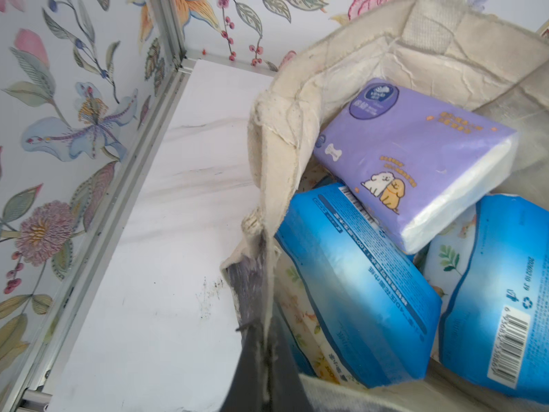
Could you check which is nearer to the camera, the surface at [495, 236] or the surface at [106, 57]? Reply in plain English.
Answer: The surface at [495, 236] is nearer the lens.
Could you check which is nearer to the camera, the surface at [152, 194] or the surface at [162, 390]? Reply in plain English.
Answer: The surface at [162, 390] is nearer the lens.
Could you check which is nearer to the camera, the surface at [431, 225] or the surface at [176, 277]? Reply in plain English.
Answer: The surface at [431, 225] is nearer the lens.
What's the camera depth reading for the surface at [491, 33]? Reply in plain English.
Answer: Estimated at 16.5 cm.
